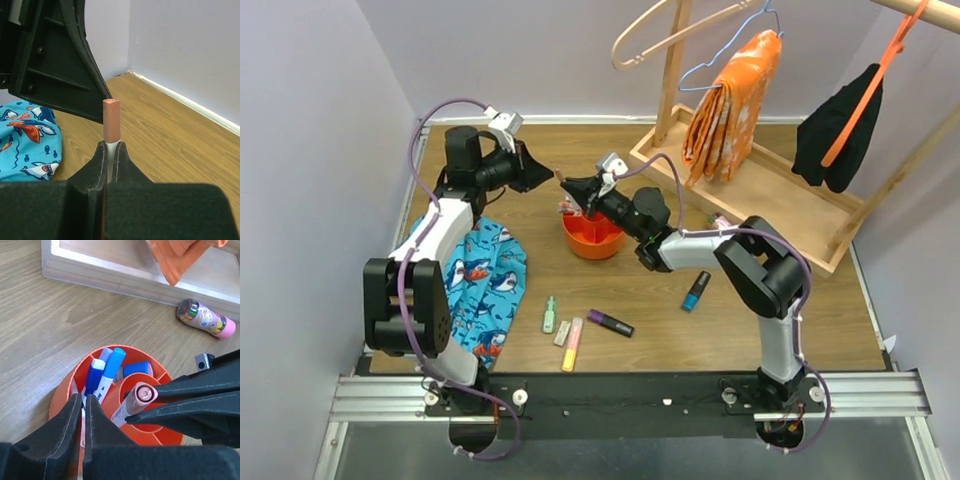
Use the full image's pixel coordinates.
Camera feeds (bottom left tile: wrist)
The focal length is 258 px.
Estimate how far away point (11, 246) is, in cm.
40.2
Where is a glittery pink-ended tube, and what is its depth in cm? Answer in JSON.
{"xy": [205, 318], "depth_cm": 49.1}
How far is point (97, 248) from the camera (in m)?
0.478
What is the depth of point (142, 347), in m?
0.447
